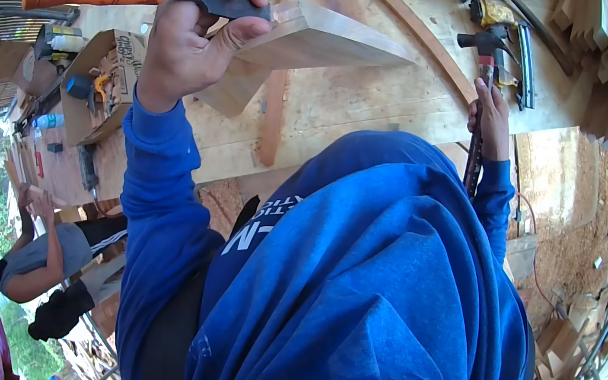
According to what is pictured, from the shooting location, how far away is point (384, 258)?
181 mm

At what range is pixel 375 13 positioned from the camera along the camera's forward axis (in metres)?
0.484

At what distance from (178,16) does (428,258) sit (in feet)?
0.797

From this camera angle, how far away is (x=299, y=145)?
615mm

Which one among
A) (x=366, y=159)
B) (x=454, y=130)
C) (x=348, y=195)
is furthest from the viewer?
(x=454, y=130)

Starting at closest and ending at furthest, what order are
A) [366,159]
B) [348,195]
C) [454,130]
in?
[348,195] → [366,159] → [454,130]

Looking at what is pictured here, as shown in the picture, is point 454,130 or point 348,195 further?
point 454,130

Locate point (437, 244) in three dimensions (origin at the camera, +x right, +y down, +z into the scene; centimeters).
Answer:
(10.4, 4.1, 18.4)

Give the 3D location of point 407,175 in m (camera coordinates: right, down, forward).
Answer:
(0.113, -0.015, 0.275)

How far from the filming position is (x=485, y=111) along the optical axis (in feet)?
1.109

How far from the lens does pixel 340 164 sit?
31.6 centimetres

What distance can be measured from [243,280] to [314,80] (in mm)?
497

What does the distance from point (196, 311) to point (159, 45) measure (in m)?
0.208

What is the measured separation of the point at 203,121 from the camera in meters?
0.660

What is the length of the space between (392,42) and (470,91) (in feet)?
0.698

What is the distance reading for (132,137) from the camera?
237 mm

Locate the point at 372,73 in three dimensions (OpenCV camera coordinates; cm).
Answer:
(15.6, -25.0, 52.9)

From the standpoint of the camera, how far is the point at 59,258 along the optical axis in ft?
2.712

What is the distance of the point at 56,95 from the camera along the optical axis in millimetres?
887

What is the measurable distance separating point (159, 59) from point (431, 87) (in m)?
0.529

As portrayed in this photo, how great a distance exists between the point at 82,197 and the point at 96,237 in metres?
0.304
